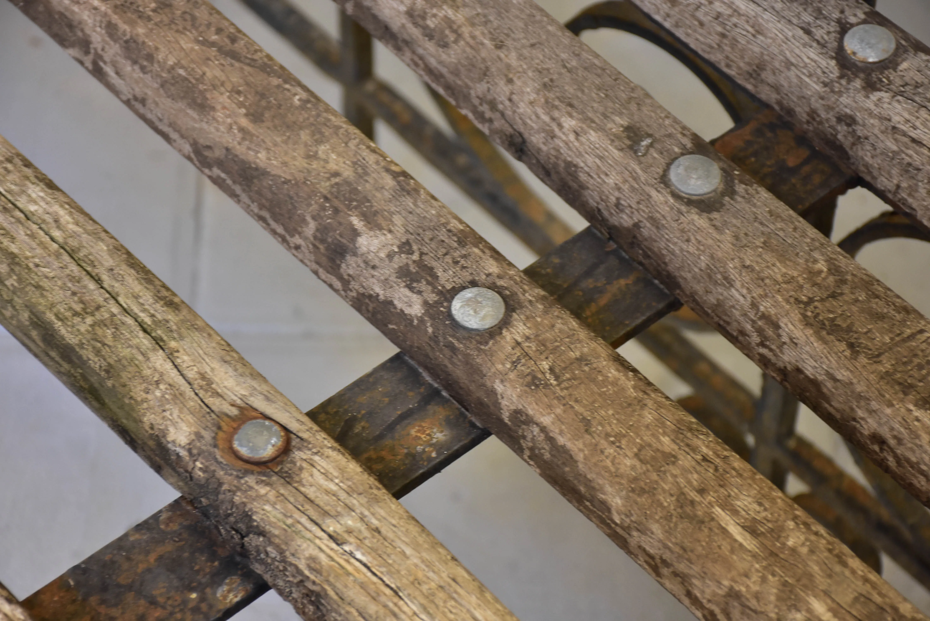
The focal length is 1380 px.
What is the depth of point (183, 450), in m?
0.494
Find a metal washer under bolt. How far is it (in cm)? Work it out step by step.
Position in the image: (477, 308)
Edge pixels: (450, 308), (504, 308)
Apparent size = 504 − 450 = 54 px
Physical size ≈ 2.0 cm
Depth = focal length × physical size ÷ apparent size = 1380 × 2.0 ÷ 54 = 51.1 cm
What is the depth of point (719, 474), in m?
0.495
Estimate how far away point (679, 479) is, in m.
0.493
